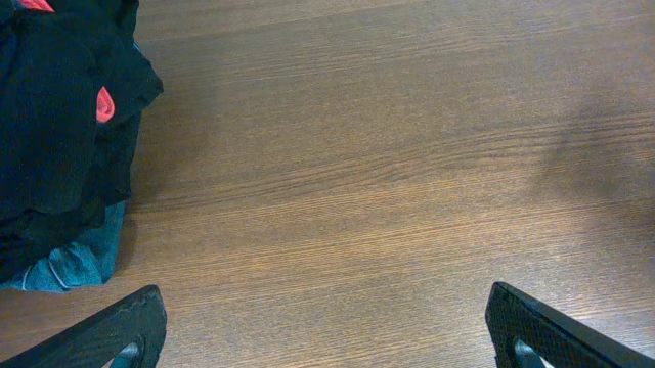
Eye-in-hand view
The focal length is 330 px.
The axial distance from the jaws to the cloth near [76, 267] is 0.169m.
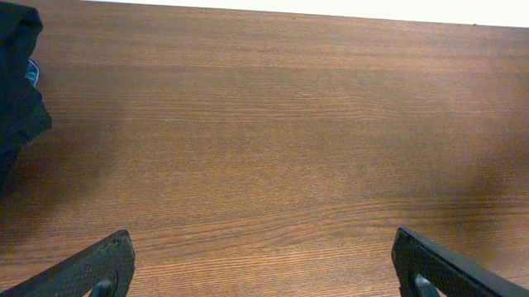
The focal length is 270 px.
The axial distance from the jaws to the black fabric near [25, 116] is 0.171m.
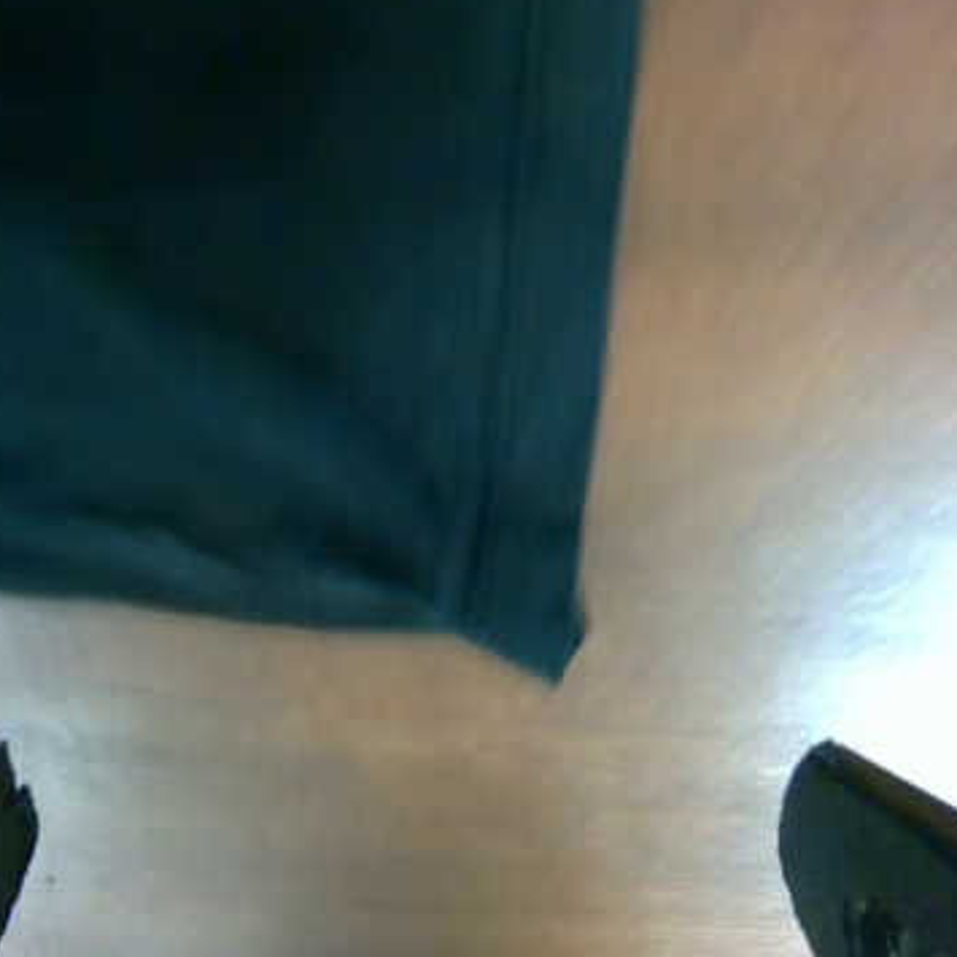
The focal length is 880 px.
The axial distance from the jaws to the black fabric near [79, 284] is 0.143m.
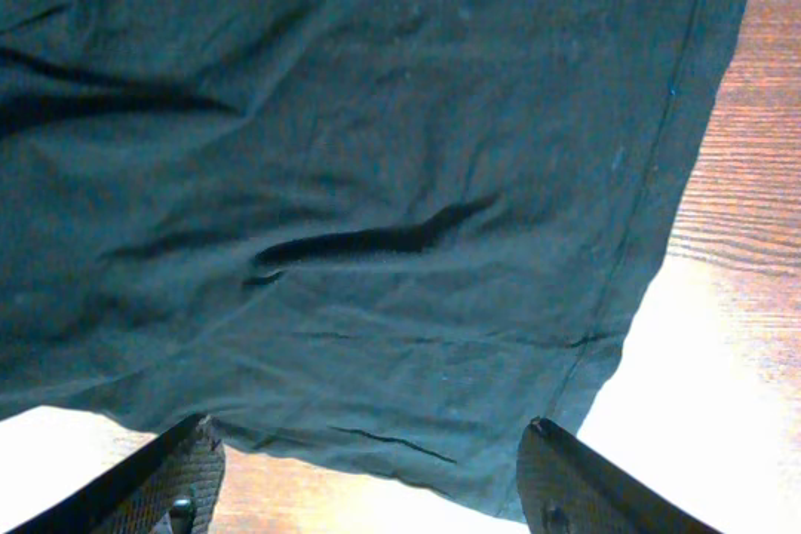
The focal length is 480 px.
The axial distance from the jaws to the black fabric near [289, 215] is 0.163m.
